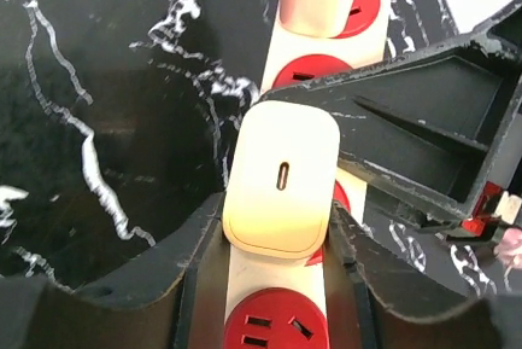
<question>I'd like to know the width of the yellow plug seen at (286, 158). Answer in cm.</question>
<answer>3 centimeters.</answer>
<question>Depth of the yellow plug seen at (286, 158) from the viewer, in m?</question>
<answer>0.13 meters.</answer>
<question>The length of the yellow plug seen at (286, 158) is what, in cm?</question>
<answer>4 centimeters.</answer>
